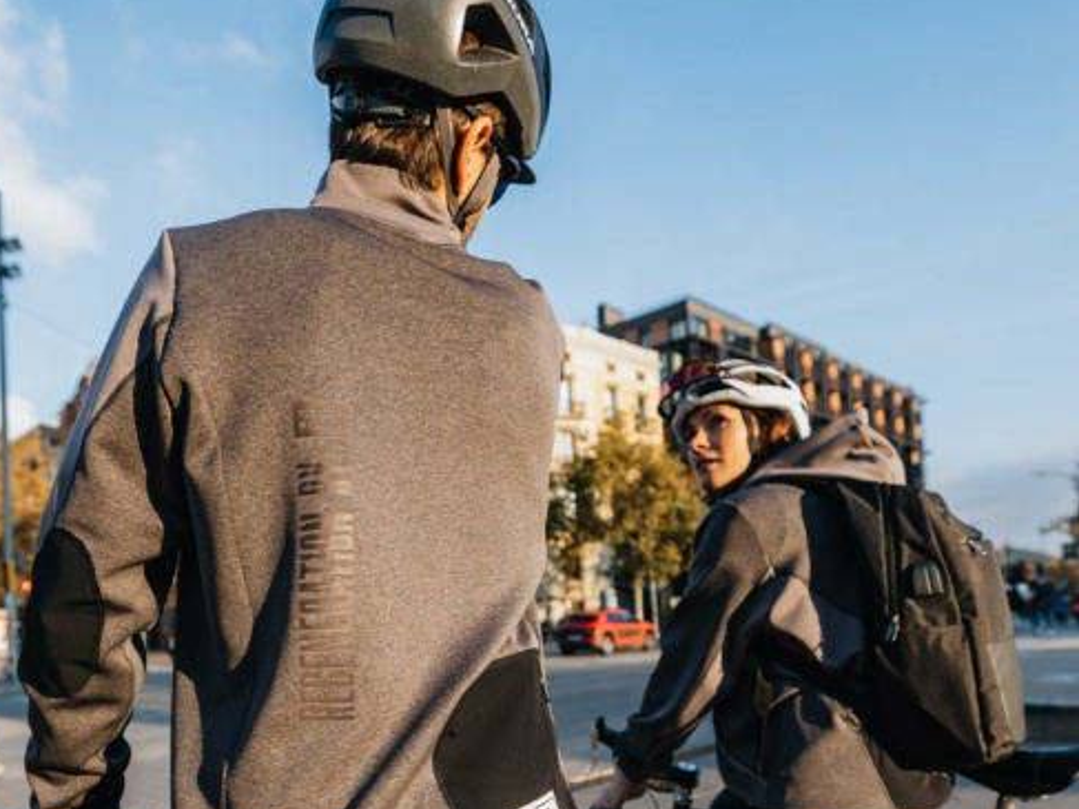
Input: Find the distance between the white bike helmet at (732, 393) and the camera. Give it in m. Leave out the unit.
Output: 2.037
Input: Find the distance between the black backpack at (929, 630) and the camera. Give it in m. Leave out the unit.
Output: 1.634
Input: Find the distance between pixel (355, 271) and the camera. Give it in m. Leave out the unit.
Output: 1.084
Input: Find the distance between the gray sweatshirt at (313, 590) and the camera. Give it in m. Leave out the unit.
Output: 1.041
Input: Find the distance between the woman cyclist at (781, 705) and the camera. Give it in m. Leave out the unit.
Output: 1.741
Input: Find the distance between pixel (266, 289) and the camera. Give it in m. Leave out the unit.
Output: 1.059
